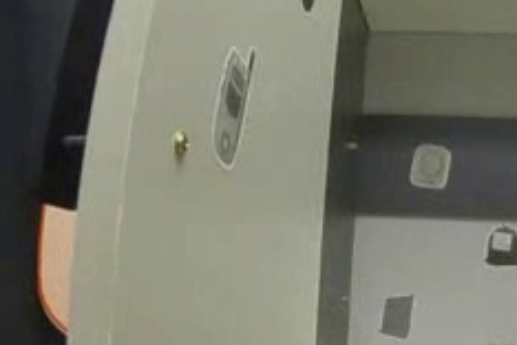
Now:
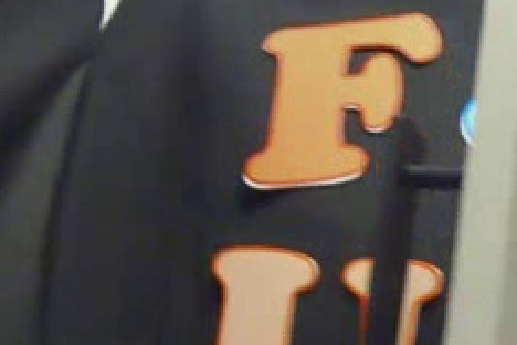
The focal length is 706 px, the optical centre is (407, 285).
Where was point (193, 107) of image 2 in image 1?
[14, 23]
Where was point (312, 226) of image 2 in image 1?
hidden
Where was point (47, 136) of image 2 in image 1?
out of view
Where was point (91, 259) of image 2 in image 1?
out of view
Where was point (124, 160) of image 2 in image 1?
out of view
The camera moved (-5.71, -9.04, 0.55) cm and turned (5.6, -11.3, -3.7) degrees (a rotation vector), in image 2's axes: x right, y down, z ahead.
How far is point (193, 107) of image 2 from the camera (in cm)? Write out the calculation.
Match in image 1: (14, 23)
Lens distortion: too large to triangulate
Estimated depth: about 110.4 cm
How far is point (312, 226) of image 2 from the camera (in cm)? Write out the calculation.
Match in image 1: hidden, so can't triangulate
Estimated depth: about 98.9 cm
